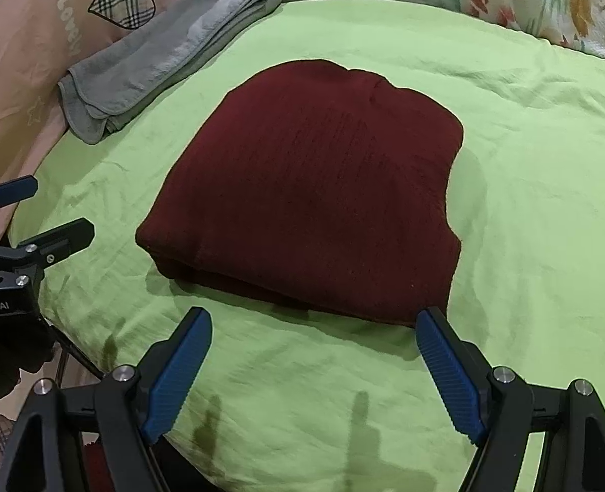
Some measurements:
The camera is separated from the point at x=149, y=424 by 0.07 m.
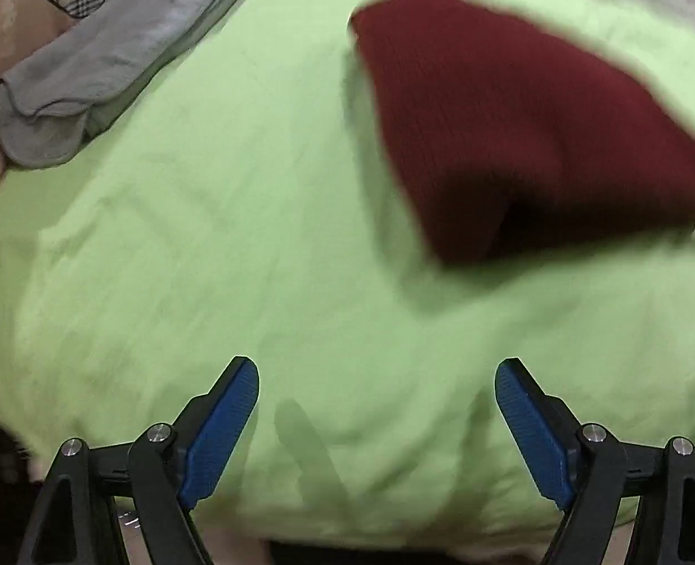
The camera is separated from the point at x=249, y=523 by 0.14 m.
